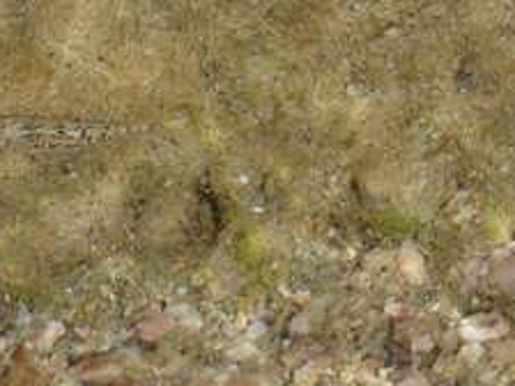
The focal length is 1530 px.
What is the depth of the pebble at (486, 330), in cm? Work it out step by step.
Edge pixels: (456, 331), (509, 326)
Physical span ≈ 11.5 cm
Apparent span = √((509 - 456)² + (331 - 326)²) = 53 px
Depth = focal length × physical span / apparent span = 1530 × 11.5 / 53 = 332.0 cm
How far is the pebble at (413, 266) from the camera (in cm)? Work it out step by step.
Edge pixels: (412, 244), (412, 285)
Physical span ≈ 9.1 cm
Apparent span = 285 - 244 = 41 px
Depth = focal length × physical span / apparent span = 1530 × 9.1 / 41 = 339.6 cm
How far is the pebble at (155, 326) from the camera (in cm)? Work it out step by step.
Edge pixels: (132, 327), (177, 327)
Physical span ≈ 9.8 cm
Apparent span = 177 - 132 = 45 px
Depth = focal length × physical span / apparent span = 1530 × 9.8 / 45 = 333.2 cm
